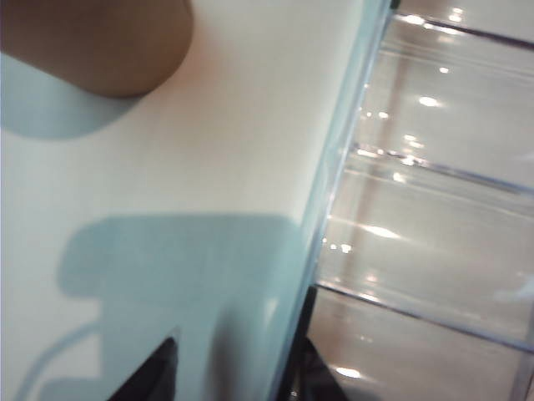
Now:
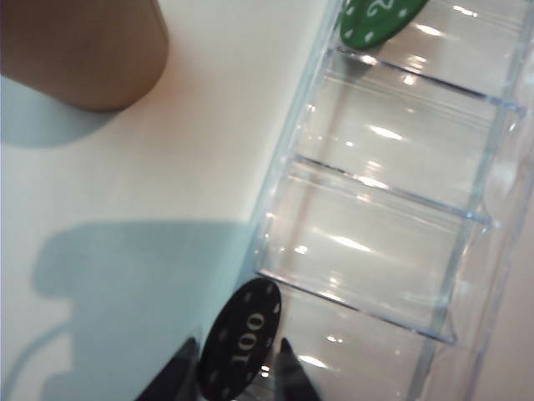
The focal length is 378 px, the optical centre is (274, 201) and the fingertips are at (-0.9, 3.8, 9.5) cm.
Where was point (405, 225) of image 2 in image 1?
[486, 218]
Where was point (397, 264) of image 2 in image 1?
[479, 265]
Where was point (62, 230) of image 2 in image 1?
[85, 225]
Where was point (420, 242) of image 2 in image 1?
[505, 238]
